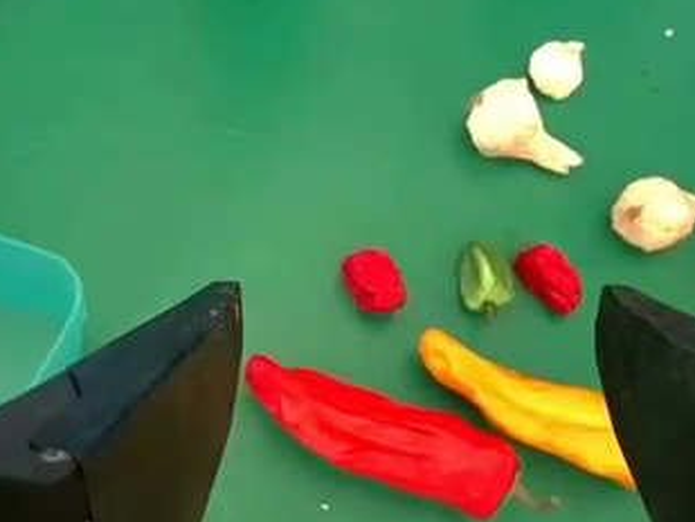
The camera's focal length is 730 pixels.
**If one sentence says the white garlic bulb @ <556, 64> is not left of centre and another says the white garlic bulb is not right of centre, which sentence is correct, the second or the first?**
the first

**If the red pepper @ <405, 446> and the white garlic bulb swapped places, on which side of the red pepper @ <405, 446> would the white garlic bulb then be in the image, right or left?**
left

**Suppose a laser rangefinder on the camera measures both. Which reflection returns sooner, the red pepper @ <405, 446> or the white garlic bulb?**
the red pepper

